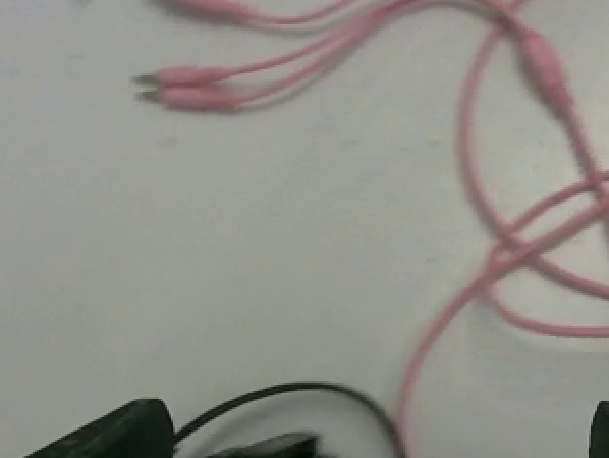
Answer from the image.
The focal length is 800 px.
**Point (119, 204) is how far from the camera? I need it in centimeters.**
Maybe 37.4cm.

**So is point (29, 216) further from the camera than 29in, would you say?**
nope

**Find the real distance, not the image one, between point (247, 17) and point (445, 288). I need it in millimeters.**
The distance is about 152mm.

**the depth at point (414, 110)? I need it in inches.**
Estimated at 13.8in.

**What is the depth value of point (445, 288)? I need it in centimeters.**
33.1cm.

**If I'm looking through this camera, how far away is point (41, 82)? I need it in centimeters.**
Close to 39.6cm.

